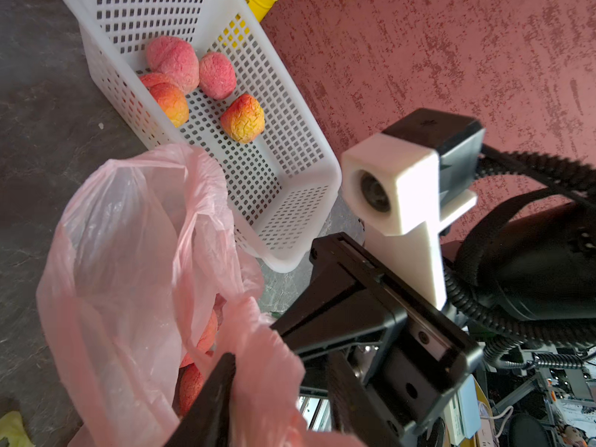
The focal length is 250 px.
the white perforated basket at 283,176 from gripper fingertips = 16.3 inches
